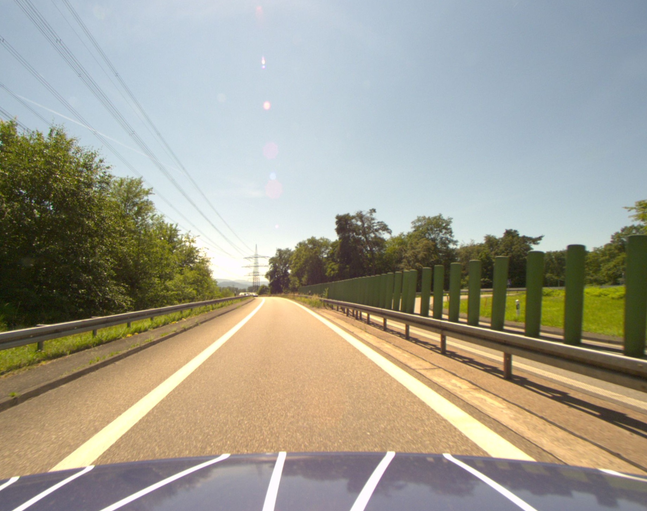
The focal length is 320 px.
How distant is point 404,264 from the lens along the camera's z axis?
61031 millimetres

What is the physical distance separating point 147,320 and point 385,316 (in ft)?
27.0

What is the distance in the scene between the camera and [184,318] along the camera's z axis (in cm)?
1482

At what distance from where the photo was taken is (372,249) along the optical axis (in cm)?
6099

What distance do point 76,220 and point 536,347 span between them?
17.2 meters

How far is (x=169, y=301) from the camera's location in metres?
21.2

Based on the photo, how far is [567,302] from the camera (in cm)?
416

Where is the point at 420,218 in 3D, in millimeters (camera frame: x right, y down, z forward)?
(20872, -7827, 75638)

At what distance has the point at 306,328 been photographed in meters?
13.4

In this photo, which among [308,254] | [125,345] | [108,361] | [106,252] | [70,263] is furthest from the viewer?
[308,254]

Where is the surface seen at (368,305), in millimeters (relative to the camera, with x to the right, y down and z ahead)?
(1805, 2085, 13341)

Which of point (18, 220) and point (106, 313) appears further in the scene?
point (106, 313)

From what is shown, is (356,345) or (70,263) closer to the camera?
(356,345)

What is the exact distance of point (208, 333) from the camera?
1168cm

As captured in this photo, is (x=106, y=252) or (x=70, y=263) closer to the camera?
(x=70, y=263)

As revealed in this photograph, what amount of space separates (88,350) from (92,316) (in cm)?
835

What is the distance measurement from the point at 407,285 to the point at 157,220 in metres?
18.8

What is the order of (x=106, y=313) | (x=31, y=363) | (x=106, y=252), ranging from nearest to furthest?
1. (x=31, y=363)
2. (x=106, y=313)
3. (x=106, y=252)

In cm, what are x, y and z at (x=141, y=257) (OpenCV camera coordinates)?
(-1328, 12, 2198)

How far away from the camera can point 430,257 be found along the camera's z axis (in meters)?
64.3

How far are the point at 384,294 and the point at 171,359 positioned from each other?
7229mm

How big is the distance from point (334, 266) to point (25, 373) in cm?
5894

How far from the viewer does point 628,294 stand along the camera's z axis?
3.51 m
